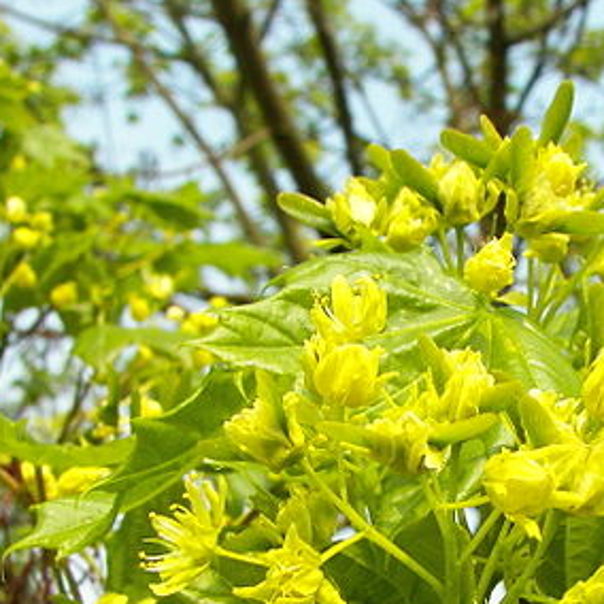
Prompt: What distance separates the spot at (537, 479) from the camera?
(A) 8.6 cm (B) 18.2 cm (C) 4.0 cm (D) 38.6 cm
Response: B

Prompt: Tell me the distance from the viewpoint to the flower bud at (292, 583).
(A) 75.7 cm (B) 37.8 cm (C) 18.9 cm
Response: C

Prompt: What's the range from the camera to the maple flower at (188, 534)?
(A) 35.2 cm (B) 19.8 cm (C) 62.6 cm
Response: B

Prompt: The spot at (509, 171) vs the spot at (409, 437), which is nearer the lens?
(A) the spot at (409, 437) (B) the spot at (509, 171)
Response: A

